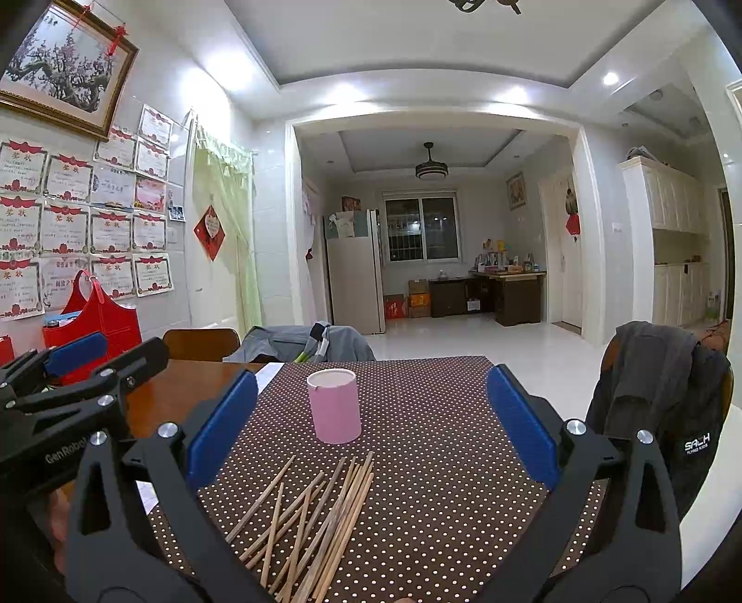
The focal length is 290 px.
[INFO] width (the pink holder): 8 cm
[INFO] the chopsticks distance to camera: 25 cm
